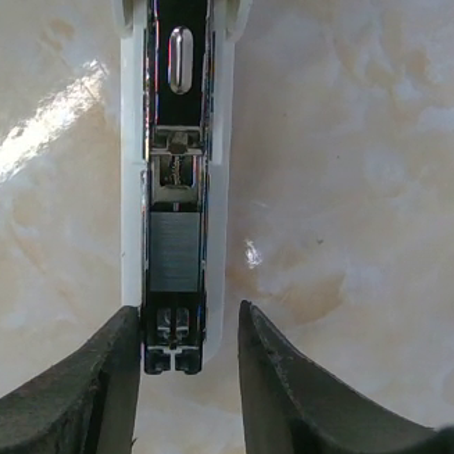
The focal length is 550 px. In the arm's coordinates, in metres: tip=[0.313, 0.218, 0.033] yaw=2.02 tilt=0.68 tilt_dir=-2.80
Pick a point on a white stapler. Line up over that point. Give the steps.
White stapler: pixel (174, 114)
Where the gripper would land: (190, 317)
Gap right in the picture ≈ -0.005 m
Gap up in the picture ≈ 0.054 m
Picture right, in the arm's axes = (cos(yaw), sin(yaw)) = (cos(2.02), sin(2.02)) = (-0.434, 0.901)
Picture up, in the arm's axes = (-sin(yaw), cos(yaw)) = (-0.901, -0.434)
Move = gap right · picture right + gap up · picture up = -0.005 · (-0.434, 0.901) + 0.054 · (-0.901, -0.434) = (-0.046, -0.028) m
New position = tip + move = (0.313, 0.218) + (-0.046, -0.028) = (0.267, 0.190) m
Length of the move = √((-0.046)² + (-0.028)²) = 0.054 m
Already lined up (within 0.02 m)? 0.054 ≥ 0.02, so no
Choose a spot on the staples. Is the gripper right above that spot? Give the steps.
Staples: pixel (174, 249)
Where the gripper would land: (190, 317)
Gap right in the picture ≈ -0.005 m
Gap up in the picture ≈ 0.021 m
Picture right, in the arm's axes = (cos(yaw), sin(yaw)) = (cos(2.02), sin(2.02)) = (-0.434, 0.901)
Picture up, in the arm's axes = (-sin(yaw), cos(yaw)) = (-0.901, -0.434)
Move = gap right · picture right + gap up · picture up = -0.005 · (-0.434, 0.901) + 0.021 · (-0.901, -0.434) = (-0.017, -0.014) m
New position = tip + move = (0.313, 0.218) + (-0.017, -0.014) = (0.296, 0.204) m
Length of the move = √((-0.017)² + (-0.014)²) = 0.022 m
Lined up (within 0.02 m)? 0.022 ≥ 0.02, so no
